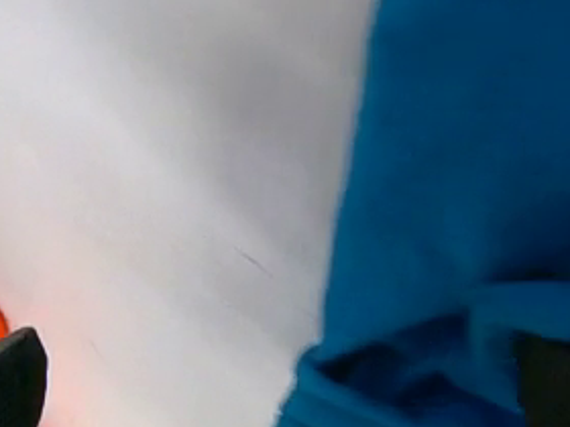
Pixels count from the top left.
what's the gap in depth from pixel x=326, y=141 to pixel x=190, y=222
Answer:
4.7cm
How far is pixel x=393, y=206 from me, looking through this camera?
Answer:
15.7cm
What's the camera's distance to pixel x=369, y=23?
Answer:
15.0cm
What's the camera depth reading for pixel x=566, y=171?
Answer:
13.1cm
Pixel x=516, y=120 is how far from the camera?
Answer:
13.3cm
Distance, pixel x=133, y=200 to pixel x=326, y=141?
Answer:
8.0cm
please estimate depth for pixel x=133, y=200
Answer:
23.1cm
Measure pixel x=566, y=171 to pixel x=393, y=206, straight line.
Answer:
3.7cm
